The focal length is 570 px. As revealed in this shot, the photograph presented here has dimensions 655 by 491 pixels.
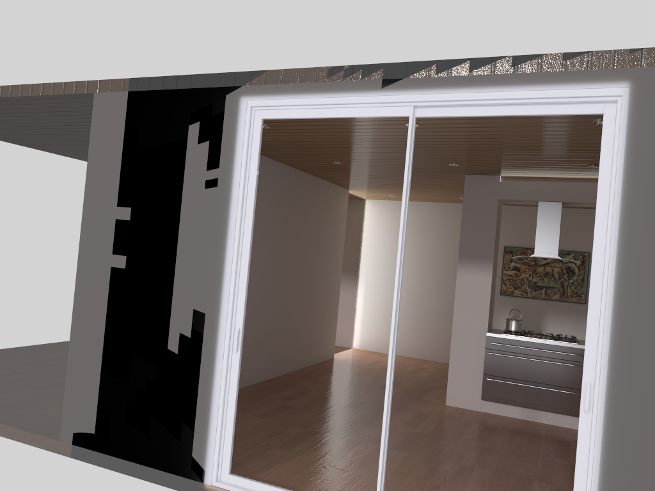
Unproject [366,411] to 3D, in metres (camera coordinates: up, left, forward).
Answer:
(-1.76, -0.42, 6.01)

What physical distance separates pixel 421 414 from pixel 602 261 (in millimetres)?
3587

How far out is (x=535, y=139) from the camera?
4620 mm

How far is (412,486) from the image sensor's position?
4.09m

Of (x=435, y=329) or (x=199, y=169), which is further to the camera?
(x=435, y=329)

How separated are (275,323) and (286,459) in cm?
289

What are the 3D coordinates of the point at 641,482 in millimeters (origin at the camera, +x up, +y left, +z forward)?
(-1169, -1551, 2798)

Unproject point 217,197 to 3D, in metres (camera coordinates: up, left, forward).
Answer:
(0.33, 0.75, 3.89)

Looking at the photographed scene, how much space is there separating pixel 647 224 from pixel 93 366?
149 inches

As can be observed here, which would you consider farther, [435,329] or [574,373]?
[435,329]

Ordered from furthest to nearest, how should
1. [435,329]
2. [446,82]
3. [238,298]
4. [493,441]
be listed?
[435,329] > [493,441] > [238,298] > [446,82]

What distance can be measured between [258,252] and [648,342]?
4.55m

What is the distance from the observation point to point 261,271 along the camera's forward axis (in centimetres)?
676

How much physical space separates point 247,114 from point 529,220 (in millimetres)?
6529

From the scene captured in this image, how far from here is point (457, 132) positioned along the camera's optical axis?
464cm

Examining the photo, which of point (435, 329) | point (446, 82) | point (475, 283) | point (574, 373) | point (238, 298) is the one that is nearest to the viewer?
point (446, 82)

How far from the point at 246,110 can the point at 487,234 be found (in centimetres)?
367

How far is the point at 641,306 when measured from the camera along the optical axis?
9.32ft

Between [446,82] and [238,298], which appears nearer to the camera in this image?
[446,82]

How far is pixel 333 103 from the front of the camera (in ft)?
11.8

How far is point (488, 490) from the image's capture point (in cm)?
414

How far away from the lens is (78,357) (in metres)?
4.32

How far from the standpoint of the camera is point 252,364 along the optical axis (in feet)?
22.1
